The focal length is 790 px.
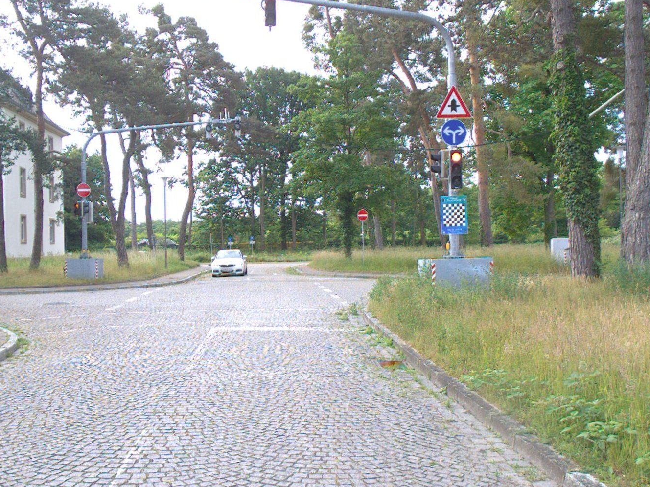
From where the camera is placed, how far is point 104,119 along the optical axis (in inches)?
1413

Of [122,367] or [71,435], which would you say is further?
[122,367]

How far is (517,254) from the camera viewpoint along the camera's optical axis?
1504 inches

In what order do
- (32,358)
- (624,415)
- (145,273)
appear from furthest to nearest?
(145,273) > (32,358) > (624,415)

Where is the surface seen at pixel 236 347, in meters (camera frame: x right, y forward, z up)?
(-1.37, 12.14, -1.54)

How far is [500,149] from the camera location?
40.5 m

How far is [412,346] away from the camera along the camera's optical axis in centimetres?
1167

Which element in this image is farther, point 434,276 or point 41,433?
point 434,276

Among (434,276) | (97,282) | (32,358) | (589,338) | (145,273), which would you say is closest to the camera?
(589,338)

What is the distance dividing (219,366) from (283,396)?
2085mm

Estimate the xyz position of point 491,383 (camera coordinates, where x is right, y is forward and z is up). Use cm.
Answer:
(171, 825, -138)

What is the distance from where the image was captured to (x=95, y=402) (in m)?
7.82

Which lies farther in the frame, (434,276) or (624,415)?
(434,276)

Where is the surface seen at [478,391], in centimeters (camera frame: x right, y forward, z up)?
(160, 833, -147)

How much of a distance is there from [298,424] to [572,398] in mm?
2287

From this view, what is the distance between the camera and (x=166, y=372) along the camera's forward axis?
31.6 feet

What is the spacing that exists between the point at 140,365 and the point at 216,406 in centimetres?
299

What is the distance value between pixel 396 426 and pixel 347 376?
2.47m

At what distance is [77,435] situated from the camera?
6445 mm

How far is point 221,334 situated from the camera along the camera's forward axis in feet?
45.1

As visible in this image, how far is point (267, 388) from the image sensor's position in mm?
8545

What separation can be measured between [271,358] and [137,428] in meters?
4.09

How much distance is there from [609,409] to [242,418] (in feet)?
9.93
